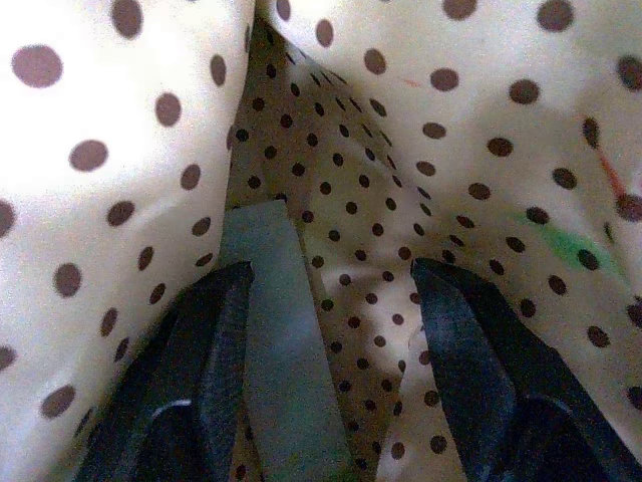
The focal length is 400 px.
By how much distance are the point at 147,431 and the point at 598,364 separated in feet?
0.259

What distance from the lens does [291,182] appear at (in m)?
0.123

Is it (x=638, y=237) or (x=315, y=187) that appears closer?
(x=638, y=237)

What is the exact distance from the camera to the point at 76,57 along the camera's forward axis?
0.055 m

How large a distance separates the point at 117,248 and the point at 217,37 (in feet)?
0.131

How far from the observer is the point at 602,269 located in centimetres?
7.1

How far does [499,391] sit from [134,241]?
65 mm

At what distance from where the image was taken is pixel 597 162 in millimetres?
61

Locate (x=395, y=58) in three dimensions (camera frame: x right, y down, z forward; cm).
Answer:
(1.4, -3.1, 6.8)

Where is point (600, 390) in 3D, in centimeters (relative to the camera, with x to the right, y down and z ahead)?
(5.2, 2.7, 7.2)

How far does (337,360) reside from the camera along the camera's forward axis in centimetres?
12.5

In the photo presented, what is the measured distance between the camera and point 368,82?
75mm

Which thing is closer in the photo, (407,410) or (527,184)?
(527,184)

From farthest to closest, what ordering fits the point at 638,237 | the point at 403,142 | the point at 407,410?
1. the point at 407,410
2. the point at 403,142
3. the point at 638,237

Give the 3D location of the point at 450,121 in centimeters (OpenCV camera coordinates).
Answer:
(2.4, -2.1, 7.0)

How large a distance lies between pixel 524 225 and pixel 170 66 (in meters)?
0.070

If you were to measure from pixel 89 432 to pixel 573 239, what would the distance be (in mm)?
92

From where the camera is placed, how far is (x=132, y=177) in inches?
2.43

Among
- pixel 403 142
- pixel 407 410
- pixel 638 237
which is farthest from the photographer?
pixel 407 410

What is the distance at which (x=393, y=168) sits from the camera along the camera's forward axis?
102 millimetres

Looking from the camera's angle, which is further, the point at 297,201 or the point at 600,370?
the point at 297,201

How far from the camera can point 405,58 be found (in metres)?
0.067
